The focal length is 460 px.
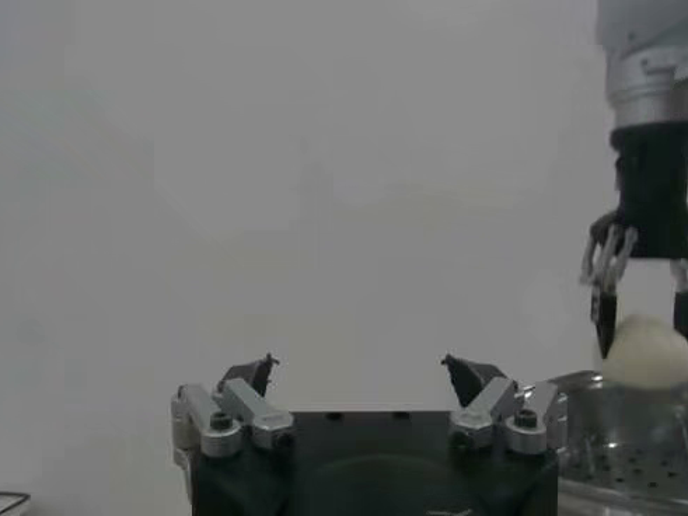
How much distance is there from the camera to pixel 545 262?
65.7 cm

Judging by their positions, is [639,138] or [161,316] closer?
[639,138]

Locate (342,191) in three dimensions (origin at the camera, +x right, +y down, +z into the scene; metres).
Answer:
(-0.002, -0.086, 0.598)

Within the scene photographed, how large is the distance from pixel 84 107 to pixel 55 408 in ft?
1.245

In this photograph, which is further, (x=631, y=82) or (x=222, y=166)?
(x=222, y=166)

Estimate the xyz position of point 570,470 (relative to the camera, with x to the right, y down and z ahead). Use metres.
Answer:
(0.207, 0.193, 0.420)

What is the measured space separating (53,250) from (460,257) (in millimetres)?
521

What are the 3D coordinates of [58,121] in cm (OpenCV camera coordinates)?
(-34.3, -16.4, 54.3)

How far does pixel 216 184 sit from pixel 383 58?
0.872ft

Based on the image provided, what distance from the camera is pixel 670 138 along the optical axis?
1.108ft

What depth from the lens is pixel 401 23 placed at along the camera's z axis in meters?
0.589

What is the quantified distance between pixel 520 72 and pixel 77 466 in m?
0.786

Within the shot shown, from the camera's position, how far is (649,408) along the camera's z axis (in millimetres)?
449

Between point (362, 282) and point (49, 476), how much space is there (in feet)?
1.574

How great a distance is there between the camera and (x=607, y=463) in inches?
16.58

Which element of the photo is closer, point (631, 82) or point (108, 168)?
point (631, 82)

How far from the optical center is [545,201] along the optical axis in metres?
0.648

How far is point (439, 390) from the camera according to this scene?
25.11 inches

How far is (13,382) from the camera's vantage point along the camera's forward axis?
0.568 meters

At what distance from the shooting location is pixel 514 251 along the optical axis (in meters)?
0.647

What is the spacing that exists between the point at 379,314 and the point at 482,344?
15.9 cm
